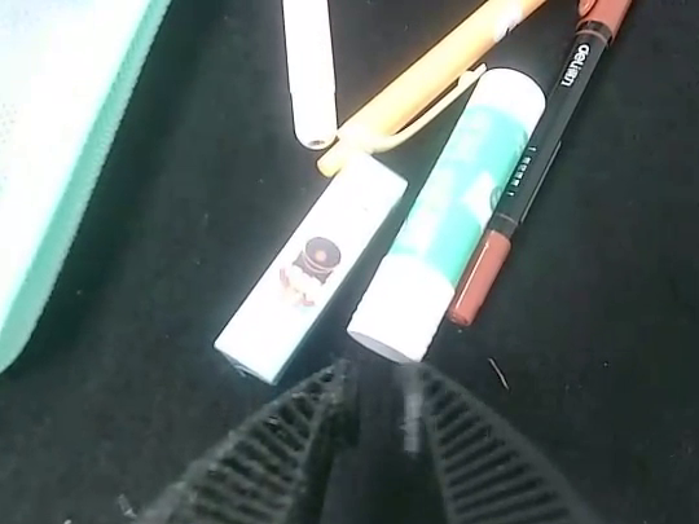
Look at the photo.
The object referred to as the glue stick @ (x=401, y=307) is roughly 3 inches long.
The camera's distance to the glue stick @ (x=401, y=307) comes out to 6 inches.
